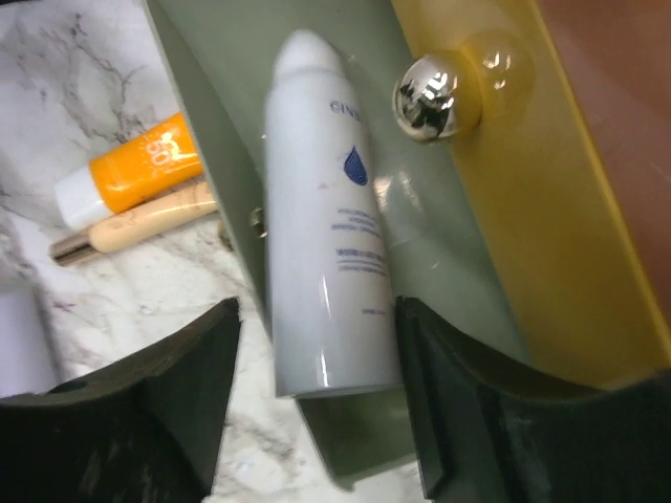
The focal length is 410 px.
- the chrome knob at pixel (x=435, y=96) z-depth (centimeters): 9.5
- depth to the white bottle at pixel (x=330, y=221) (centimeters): 14.5
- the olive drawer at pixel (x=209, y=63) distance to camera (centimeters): 18.5
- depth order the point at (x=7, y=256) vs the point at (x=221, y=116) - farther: point at (x=7, y=256)
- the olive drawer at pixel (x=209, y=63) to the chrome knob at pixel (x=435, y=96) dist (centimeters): 13.1
